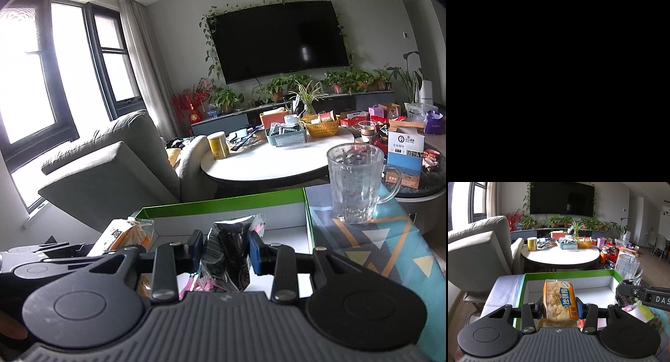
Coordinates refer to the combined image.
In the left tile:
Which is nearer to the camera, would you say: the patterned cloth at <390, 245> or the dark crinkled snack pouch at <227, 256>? dark crinkled snack pouch
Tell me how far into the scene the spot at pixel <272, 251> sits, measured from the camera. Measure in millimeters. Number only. 94
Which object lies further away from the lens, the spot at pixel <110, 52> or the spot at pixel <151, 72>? spot at pixel <151, 72>
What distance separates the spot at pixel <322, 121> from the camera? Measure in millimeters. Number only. 859
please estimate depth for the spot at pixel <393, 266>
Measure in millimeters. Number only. 176
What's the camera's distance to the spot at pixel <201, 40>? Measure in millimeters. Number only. 2081
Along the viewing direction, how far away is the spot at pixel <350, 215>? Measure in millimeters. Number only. 261
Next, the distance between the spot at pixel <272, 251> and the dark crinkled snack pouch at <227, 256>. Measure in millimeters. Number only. 43
